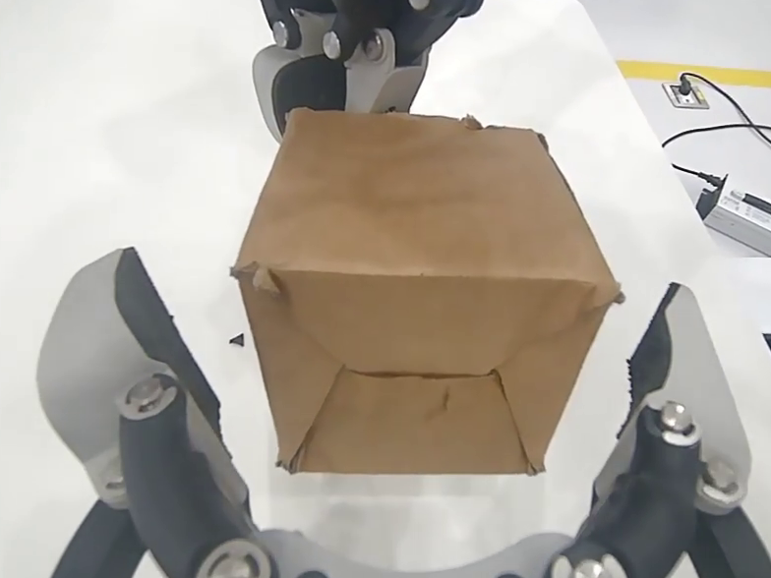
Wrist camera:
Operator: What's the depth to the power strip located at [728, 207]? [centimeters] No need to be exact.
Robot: ~110 cm
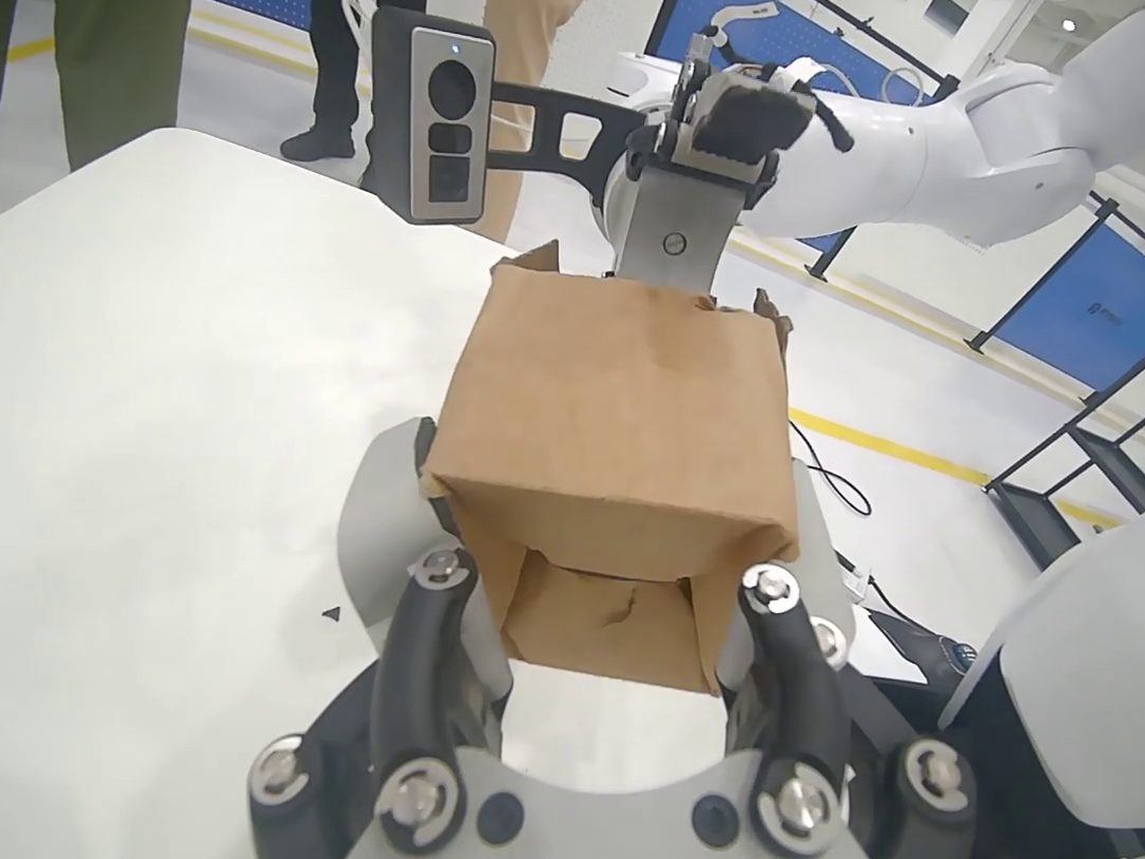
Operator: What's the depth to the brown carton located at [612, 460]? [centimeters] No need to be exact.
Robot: ~11 cm
